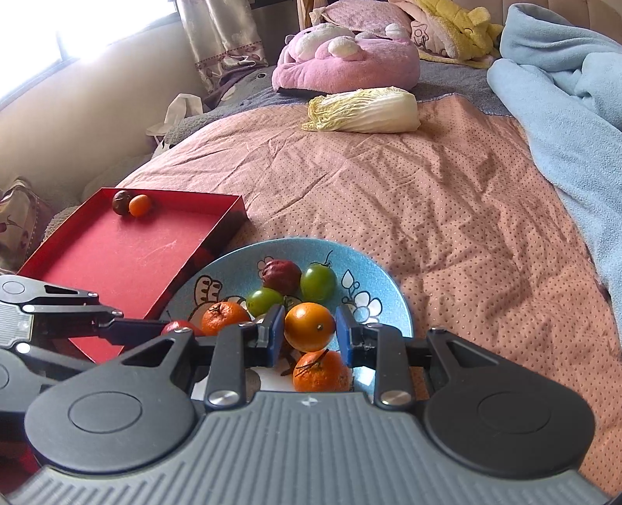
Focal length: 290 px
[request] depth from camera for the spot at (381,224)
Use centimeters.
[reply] The camera sees the spot at (381,224) at a depth of 28.4 centimeters.
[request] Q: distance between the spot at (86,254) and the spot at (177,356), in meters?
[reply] Between the spot at (86,254) and the spot at (177,356), the distance is 0.407 meters.
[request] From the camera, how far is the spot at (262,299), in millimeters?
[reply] The z-distance from the camera to the spot at (262,299) is 227 millimeters.
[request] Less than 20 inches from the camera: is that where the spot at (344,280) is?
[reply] Yes.
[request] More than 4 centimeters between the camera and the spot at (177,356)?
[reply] Yes.
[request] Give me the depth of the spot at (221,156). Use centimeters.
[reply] The range from the camera to the spot at (221,156) is 48.0 centimeters.
